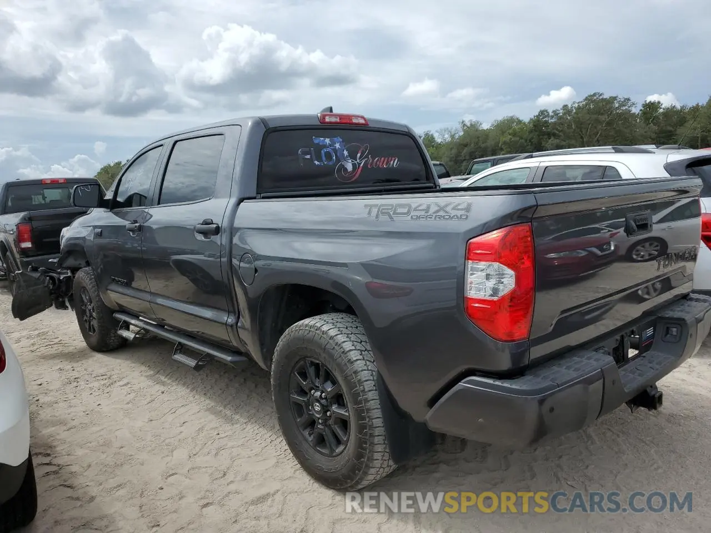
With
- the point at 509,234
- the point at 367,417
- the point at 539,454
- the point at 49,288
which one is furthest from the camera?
the point at 49,288

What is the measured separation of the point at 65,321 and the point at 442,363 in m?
6.42

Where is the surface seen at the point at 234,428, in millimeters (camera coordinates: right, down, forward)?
(-809, 1088, 3566)

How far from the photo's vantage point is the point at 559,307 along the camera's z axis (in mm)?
2100

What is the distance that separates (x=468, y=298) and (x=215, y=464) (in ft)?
6.48

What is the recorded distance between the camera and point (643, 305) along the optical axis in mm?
2609

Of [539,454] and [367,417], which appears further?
[539,454]

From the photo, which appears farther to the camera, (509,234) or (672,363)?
(672,363)

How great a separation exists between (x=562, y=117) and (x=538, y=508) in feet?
174

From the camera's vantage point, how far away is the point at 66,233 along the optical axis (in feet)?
17.6

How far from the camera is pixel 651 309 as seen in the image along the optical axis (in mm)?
2697

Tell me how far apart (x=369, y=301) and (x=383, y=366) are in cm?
30

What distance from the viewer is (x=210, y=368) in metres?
4.70

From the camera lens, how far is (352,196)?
2648 millimetres

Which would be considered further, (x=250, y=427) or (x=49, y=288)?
(x=49, y=288)

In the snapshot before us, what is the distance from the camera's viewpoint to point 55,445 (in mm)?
3465

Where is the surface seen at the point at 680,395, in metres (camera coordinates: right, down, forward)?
(2.25, 0.90, 3.69)

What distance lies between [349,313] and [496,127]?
7001 centimetres

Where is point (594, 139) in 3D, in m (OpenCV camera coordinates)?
(20.84, -11.13, 46.53)

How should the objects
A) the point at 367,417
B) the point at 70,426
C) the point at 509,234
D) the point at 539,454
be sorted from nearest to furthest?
the point at 509,234
the point at 367,417
the point at 539,454
the point at 70,426

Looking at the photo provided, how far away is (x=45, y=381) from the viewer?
183 inches

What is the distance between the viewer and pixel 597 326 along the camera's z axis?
91.7 inches

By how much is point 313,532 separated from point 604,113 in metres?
51.7
